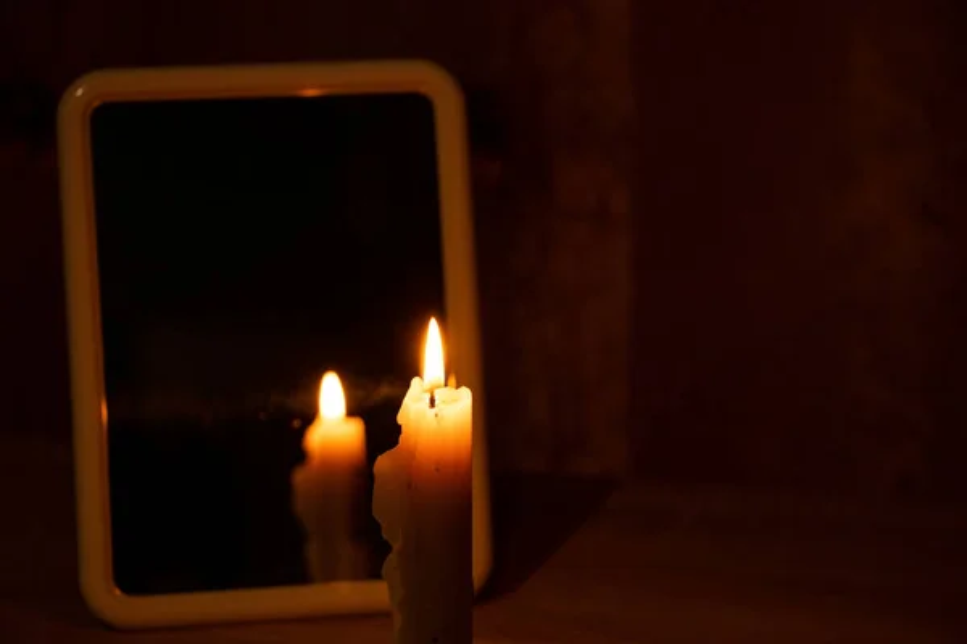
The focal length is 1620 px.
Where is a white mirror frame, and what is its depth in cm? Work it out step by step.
Pixel: (92, 327)
Edges: (199, 622), (295, 66)
Size in pixels = sqrt((295 - 199)^2 + (622 - 66)^2) = 564 px
True size ≈ 20.2 cm
Distance from the camera = focal length * true size / size in pixels = 1620 * 20.2 / 564 = 58.0 cm
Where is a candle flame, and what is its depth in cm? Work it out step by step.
Pixel: (434, 358)
Edges: (432, 390), (434, 317)
Size in pixels = sqrt((434 - 432)^2 + (390 - 317)^2) = 73 px
True size ≈ 2.1 cm
Distance from the camera = focal length * true size / size in pixels = 1620 * 2.1 / 73 = 46.6 cm
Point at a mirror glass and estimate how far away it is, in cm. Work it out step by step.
Pixel: (255, 326)
Edges: (221, 586), (289, 99)
Size in pixels = sqrt((289 - 221)^2 + (586 - 99)^2) = 492 px
True size ≈ 17.9 cm
Distance from the camera = focal length * true size / size in pixels = 1620 * 17.9 / 492 = 58.9 cm
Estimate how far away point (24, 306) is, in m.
0.735
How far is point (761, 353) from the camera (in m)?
0.672
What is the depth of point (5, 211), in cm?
73.0
